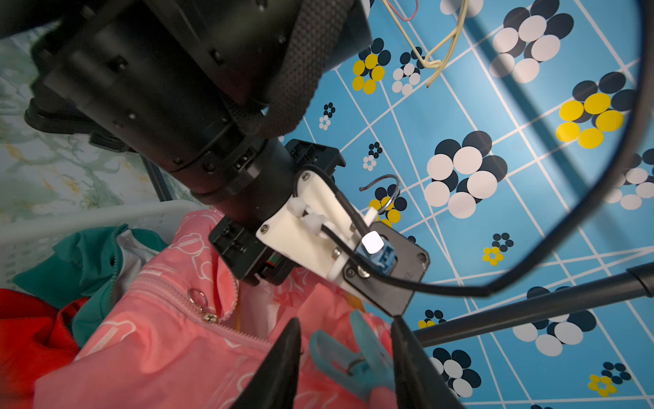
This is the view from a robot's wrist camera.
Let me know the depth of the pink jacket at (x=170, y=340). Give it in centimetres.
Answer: ~17.9 cm.
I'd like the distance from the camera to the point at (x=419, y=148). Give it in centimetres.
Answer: ~54.6 cm.
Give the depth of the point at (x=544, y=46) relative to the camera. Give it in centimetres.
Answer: ~42.9 cm.
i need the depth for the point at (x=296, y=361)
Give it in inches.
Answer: ~3.5 in.
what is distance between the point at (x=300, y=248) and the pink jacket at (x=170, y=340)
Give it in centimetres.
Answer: ~14.0 cm.
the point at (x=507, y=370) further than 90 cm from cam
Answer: No.
